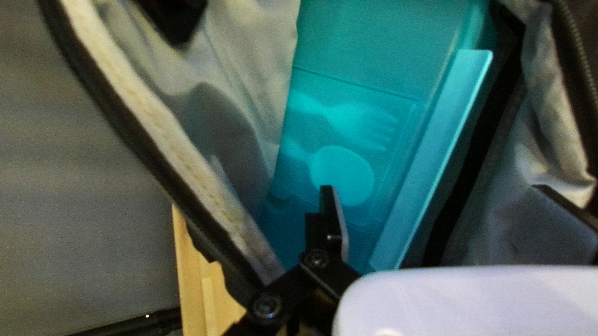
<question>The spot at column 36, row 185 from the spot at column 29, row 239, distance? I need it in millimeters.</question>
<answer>97 millimeters</answer>
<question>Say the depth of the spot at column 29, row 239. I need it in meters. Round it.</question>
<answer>0.57 meters</answer>
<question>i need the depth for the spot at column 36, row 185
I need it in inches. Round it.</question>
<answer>23 inches</answer>
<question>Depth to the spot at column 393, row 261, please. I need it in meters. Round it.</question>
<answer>0.17 meters</answer>
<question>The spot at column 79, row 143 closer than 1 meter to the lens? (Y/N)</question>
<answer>Y</answer>
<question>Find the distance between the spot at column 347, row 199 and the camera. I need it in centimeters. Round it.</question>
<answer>20 centimeters</answer>
